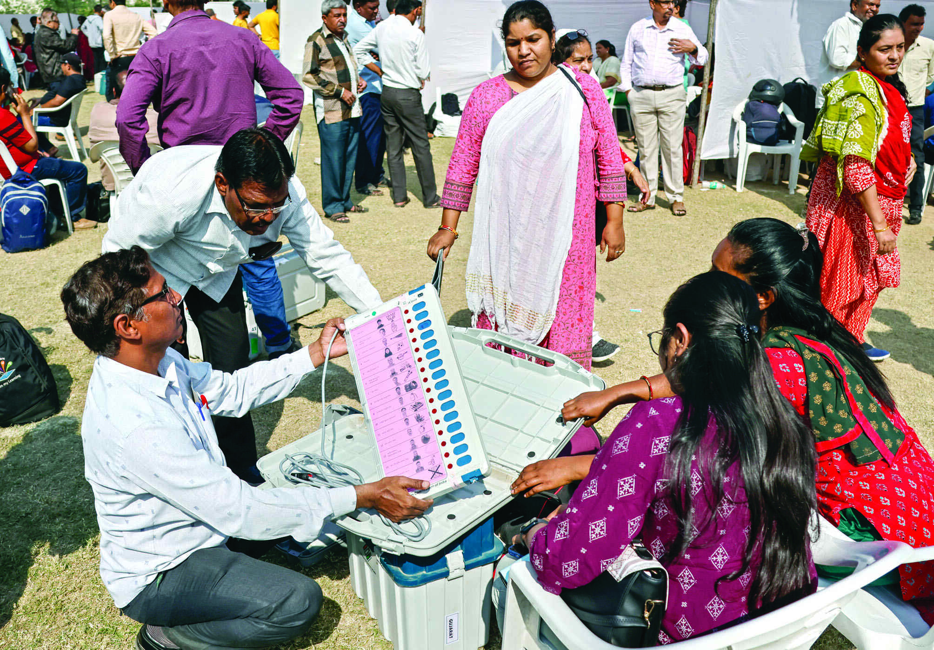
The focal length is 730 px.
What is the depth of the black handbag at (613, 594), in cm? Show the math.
Edge pixels: (585, 624), (665, 569)
Actual span ≈ 20.8 cm
Span in the image = sqrt((665 - 585)^2 + (624 - 569)^2) = 97 px
Depth = focal length * actual span / span in the image = 730 * 20.8 / 97 = 156.5 cm
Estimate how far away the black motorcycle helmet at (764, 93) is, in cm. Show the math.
Edge pixels: (749, 94), (785, 94)
Actual span ≈ 35.8 cm
Span in the image = 785 - 749 = 36 px
Depth = focal length * actual span / span in the image = 730 * 35.8 / 36 = 725.9 cm
